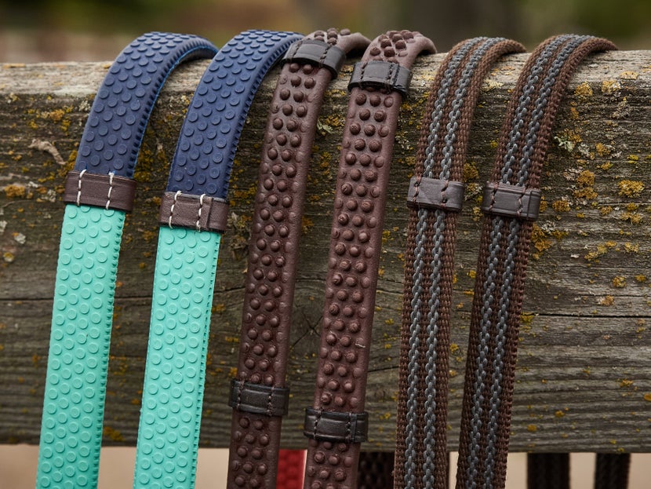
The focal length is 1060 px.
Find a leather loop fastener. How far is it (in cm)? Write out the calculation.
Location: (100, 190)
Edge pixels: (65, 186), (135, 195)
Apparent size = √((135 - 65)² + (195 - 186)²) = 71 px
True size ≈ 2.4 cm
Depth = focal length · true size / apparent size = 1060 · 2.4 / 71 = 35.8 cm
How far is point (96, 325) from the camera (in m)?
0.366
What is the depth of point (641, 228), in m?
0.360
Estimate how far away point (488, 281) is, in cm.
35.3
